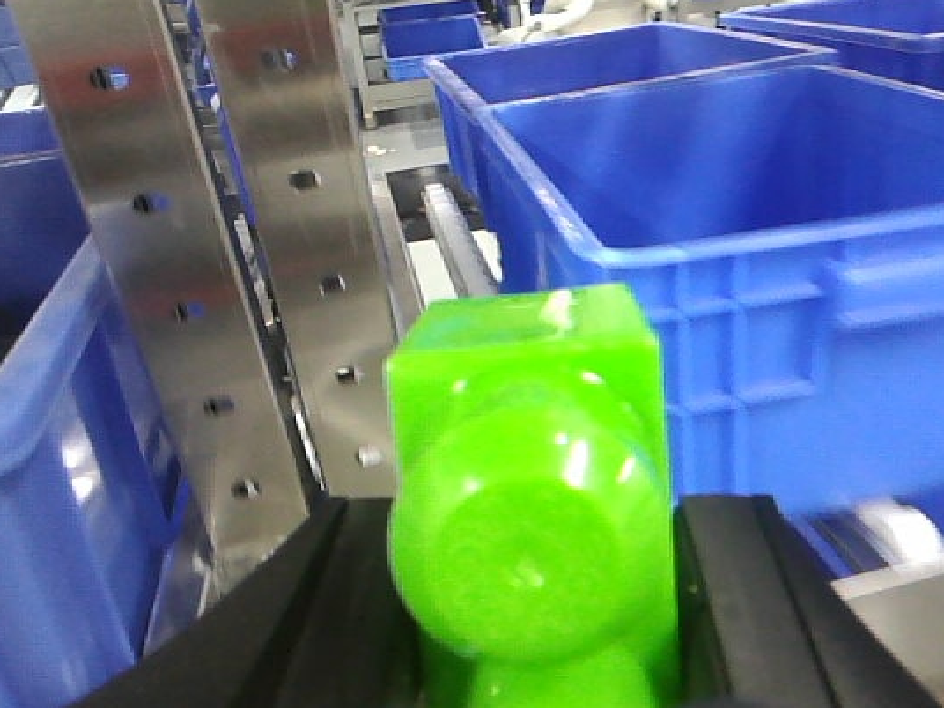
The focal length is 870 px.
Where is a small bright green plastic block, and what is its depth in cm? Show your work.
Position in the image: (532, 513)
Edge pixels: (392, 537), (670, 522)
Span in pixels = sqrt((670 - 392)^2 + (537 - 522)^2) = 278 px
True span: about 2.9 cm
Distance = focal length * true span / span in pixels = 870 * 2.9 / 278 = 9.1 cm
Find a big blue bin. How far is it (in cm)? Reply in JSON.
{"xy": [869, 265], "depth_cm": 37.5}
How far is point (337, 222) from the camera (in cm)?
36.1
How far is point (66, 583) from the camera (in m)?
0.32
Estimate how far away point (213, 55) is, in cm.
31.9
